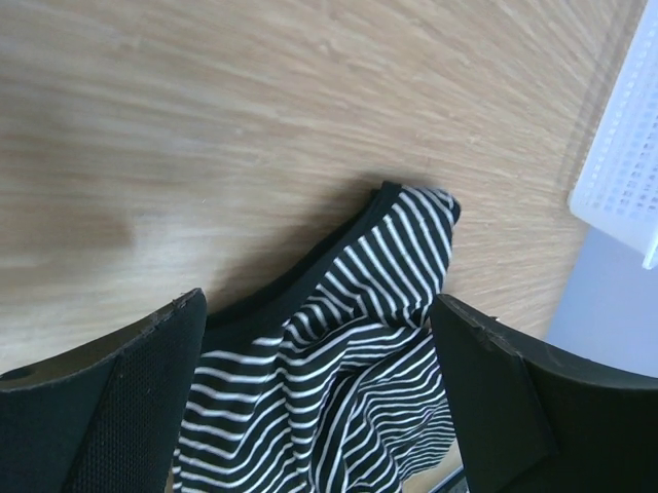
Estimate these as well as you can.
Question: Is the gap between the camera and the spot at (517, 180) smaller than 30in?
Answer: Yep

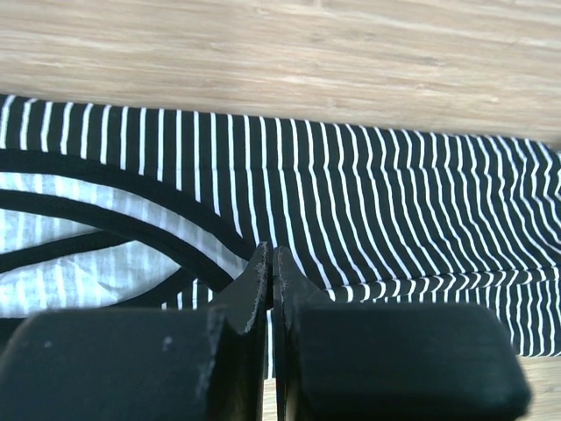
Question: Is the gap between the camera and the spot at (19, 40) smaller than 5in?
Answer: Nope

